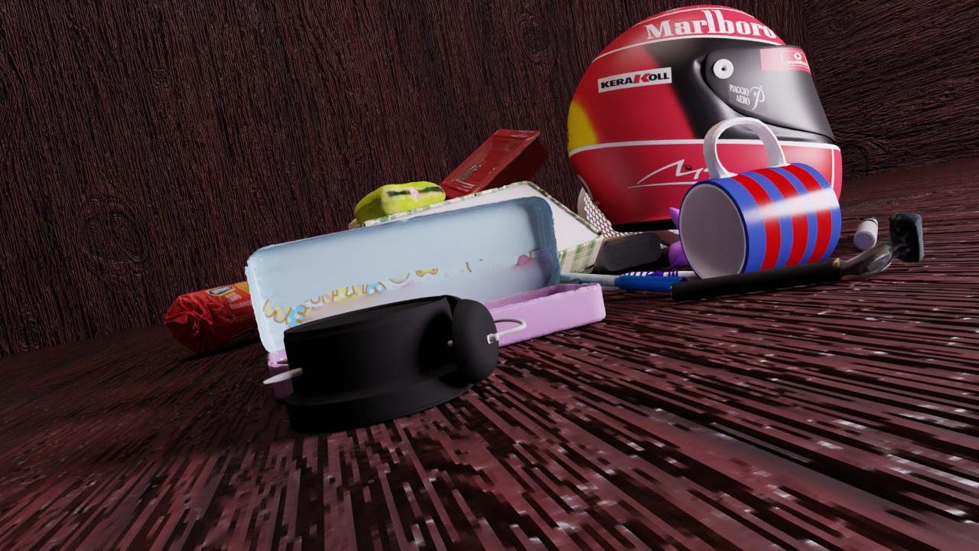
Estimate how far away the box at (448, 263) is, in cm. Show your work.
Edges: (262, 344), (597, 285)
Real span ≈ 21.8 cm
Span in the image = √((597 − 262)² + (344 − 285)²) = 340 px
Focal length ≈ 700 px
Distance from the camera = focal length × real span ÷ span in the image = 700 × 21.8 ÷ 340 = 44.9 cm
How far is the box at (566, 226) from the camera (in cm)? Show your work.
Edges: (371, 220), (591, 271)
Real span ≈ 20.1 cm
Span in the image = √((591 − 371)² + (271 − 220)²) = 226 px
Distance from the camera = focal length × real span ÷ span in the image = 700 × 20.1 ÷ 226 = 62.3 cm
